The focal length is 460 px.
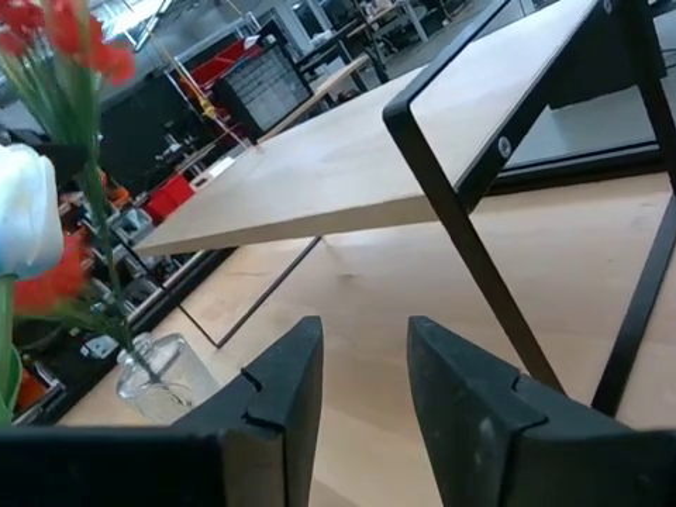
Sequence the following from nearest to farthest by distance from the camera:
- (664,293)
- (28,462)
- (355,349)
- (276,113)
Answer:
(28,462)
(664,293)
(355,349)
(276,113)

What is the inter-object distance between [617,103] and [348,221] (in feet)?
8.403

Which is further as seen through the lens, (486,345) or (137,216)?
(137,216)

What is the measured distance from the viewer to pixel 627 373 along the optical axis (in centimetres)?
23.1

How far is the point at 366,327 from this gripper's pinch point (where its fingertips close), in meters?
0.284

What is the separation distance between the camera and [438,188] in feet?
0.494

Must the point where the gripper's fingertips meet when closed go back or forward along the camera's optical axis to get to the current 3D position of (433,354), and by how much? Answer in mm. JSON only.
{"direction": "back", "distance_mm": 22}

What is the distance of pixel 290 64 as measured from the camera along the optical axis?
2.751 meters

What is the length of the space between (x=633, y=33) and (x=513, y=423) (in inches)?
11.14

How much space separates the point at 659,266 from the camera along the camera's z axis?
0.273m

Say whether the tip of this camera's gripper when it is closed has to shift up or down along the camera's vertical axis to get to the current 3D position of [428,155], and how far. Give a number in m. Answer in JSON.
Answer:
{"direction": "up", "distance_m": 0.050}

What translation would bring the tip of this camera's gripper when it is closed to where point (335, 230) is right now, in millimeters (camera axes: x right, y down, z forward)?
(-7, -30, 95)

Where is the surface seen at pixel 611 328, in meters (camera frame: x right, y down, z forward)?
(0.151, 0.042, 0.257)

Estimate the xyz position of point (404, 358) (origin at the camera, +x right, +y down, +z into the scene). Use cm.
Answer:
(4.8, 7.6, 33.3)

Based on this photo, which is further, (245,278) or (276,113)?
(276,113)

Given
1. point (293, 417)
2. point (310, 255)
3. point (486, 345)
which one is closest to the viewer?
point (293, 417)

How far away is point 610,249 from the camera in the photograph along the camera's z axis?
0.305 metres

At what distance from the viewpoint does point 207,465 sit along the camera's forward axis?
0.035 meters

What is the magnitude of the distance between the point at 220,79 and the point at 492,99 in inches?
101.97

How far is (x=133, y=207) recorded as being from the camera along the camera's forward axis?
2.231 meters

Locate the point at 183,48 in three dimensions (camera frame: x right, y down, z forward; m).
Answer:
(-1.512, -2.002, 4.377)

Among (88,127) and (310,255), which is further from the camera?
(310,255)

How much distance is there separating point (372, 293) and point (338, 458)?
17.1 centimetres

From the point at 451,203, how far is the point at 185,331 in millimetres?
543

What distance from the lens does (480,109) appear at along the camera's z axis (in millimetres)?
198

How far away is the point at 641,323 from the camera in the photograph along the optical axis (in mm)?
250

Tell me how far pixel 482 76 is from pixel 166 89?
493.3 cm
